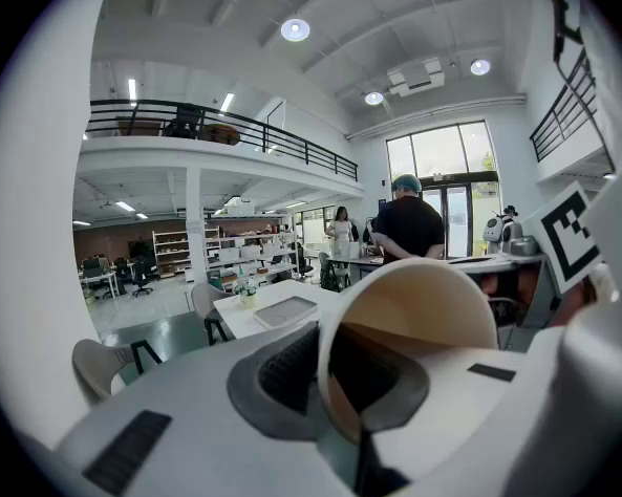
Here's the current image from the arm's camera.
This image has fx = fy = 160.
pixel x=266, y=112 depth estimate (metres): 4.29
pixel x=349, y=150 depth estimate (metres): 5.44
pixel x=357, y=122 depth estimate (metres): 5.10
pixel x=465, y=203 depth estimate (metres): 3.48
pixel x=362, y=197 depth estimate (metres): 5.61
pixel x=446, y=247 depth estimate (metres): 4.05
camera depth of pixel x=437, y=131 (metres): 3.55
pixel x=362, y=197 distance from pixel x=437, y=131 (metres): 3.61
